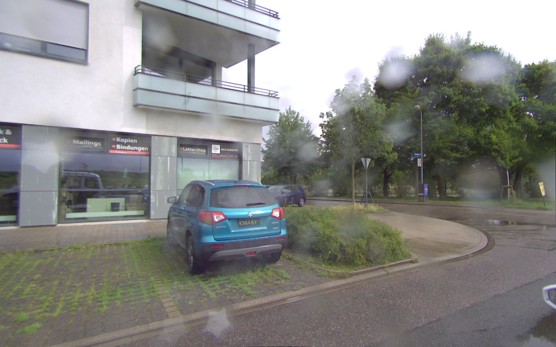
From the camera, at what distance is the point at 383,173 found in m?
38.5

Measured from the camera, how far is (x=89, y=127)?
979 centimetres

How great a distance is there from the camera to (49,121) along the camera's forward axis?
9115 millimetres

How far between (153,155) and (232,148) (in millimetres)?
3216

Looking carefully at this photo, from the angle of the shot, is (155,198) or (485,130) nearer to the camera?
(155,198)

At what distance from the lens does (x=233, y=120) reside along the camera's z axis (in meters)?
12.3

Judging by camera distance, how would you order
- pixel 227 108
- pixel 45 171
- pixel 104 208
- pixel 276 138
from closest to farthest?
pixel 45 171, pixel 104 208, pixel 227 108, pixel 276 138

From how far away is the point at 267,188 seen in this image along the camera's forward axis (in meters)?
5.04

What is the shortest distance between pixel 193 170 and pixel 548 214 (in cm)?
1643

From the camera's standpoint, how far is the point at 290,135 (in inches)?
1322

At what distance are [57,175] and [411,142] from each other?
23413 mm

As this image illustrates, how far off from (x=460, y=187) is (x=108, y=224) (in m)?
45.2

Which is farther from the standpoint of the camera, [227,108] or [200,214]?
[227,108]

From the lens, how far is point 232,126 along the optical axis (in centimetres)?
1229

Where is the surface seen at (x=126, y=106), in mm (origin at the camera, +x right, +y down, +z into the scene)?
(-5497, -2380, 10209)

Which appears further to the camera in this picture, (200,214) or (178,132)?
(178,132)

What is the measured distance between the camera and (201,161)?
1205 cm

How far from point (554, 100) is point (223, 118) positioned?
1223 inches

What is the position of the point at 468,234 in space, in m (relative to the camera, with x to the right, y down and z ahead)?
(5.63, 1.69, 8.53)

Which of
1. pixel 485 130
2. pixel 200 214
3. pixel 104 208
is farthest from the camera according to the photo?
pixel 485 130

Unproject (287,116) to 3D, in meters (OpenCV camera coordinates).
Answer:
(0.85, -6.79, 34.08)

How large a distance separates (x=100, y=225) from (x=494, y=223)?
45.7 ft

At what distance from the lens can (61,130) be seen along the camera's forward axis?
9.45m
